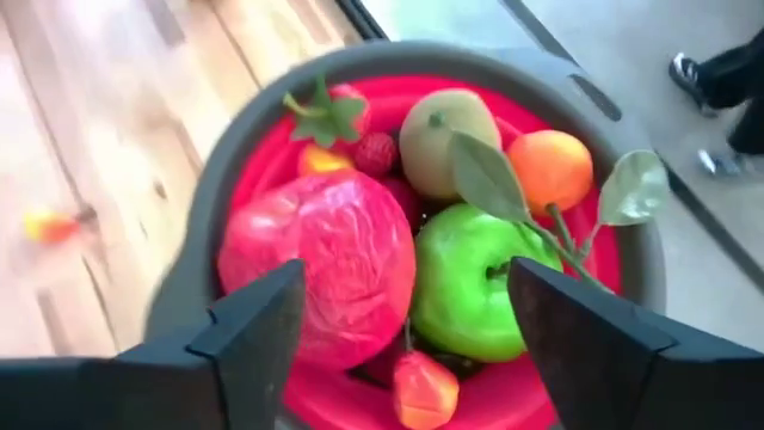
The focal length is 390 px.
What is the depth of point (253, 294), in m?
0.082
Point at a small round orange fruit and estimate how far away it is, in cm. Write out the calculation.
Position in the image: (550, 157)
Opposite edges: (539, 131), (571, 207)
Size in the image = √((571 - 539)² + (207 - 131)²) = 82 px
Actual size ≈ 3.9 cm
Distance = focal length × actual size / size in the image = 390 × 3.9 / 82 = 18.5 cm
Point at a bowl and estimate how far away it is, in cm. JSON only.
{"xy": [540, 94], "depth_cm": 19.6}
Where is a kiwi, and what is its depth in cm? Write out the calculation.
Position in the image: (451, 109)
Opposite edges: (409, 180), (480, 100)
Size in the image = √((480 - 409)² + (180 - 100)²) = 107 px
Actual size ≈ 5.0 cm
Distance = focal length × actual size / size in the image = 390 × 5.0 / 107 = 18.2 cm
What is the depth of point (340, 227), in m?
0.131
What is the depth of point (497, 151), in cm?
16.2
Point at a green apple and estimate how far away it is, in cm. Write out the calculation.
Position in the image: (468, 240)
Opposite edges: (444, 350), (503, 221)
Size in the image = √((503 - 444)² + (350 - 221)²) = 142 px
Actual size ≈ 6.3 cm
Distance = focal length × actual size / size in the image = 390 × 6.3 / 142 = 17.3 cm
